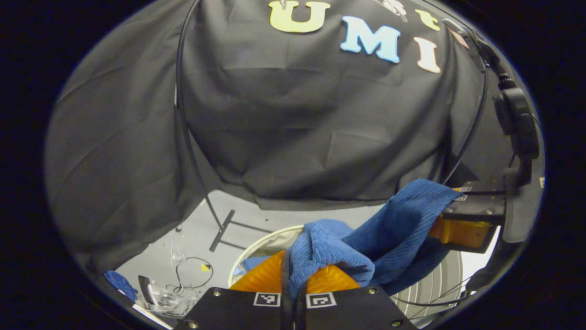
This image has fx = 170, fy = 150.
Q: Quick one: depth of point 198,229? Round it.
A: That's 0.78 metres.
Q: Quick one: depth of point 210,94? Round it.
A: That's 0.68 metres.
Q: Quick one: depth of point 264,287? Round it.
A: That's 0.07 metres.
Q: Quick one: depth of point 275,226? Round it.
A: That's 0.86 metres.
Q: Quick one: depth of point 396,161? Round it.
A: That's 0.77 metres.
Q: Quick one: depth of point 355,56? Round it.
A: That's 0.56 metres.
